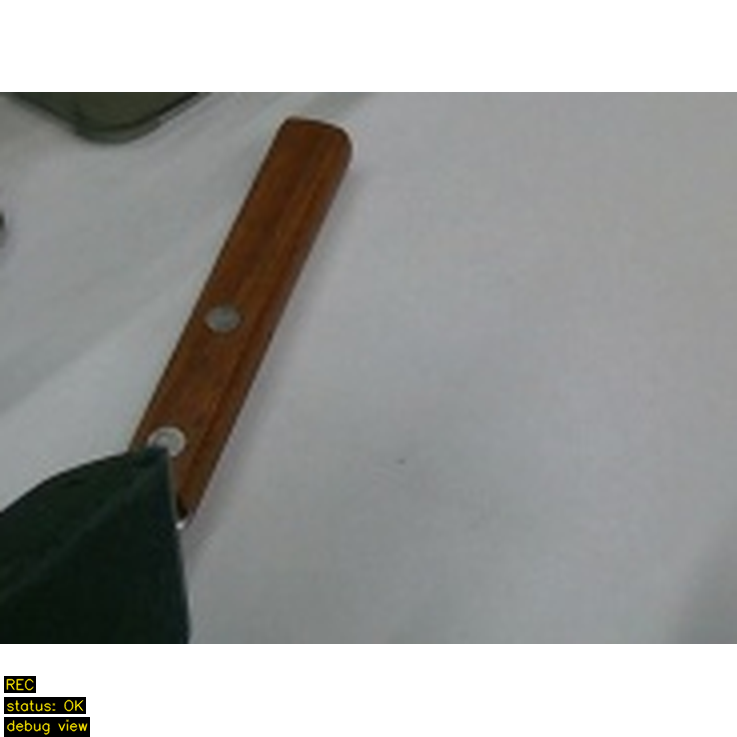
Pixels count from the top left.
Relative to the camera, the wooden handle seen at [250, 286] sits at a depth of 16.8 centimeters.
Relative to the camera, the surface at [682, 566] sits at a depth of 14.0 centimeters.
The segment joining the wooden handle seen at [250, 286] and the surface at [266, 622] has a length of 6.4 centimeters.
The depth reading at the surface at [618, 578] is 13.8 centimeters.
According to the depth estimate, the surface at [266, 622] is 13.5 centimeters from the camera.
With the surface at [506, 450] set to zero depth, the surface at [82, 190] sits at 4.4 centimeters.
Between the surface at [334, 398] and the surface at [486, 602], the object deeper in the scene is the surface at [334, 398].
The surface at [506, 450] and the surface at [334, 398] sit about 3.3 centimeters from each other.
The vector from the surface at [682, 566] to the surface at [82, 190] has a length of 14.5 centimeters.
